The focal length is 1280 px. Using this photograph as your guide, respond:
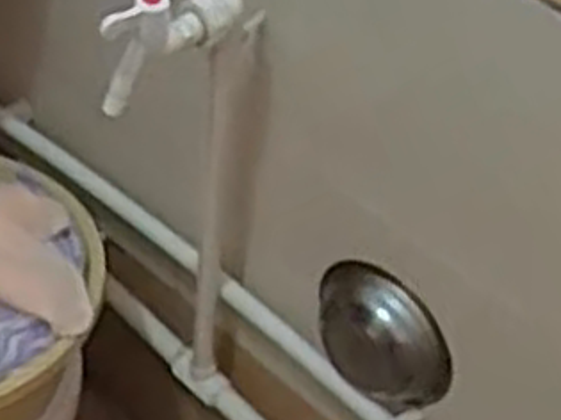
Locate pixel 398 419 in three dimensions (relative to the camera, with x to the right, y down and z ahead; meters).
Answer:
(0.100, 0.180, 1.131)

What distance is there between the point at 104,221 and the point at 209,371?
19.2 centimetres

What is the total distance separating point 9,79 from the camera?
1.436m

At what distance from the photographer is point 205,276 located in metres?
1.236

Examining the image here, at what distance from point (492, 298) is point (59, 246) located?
445mm

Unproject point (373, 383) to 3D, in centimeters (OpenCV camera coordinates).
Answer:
(7.9, 15.0, 112.9)

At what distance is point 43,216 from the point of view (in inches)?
45.28

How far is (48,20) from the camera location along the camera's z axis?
4.555 feet

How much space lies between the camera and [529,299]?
4.265ft

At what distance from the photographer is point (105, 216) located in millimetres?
1318

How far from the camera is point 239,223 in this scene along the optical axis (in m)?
1.215

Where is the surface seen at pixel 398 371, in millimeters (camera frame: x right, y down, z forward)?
(99, 137, 1120)

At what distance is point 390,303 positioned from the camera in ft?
3.639

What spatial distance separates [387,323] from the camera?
3.650 ft
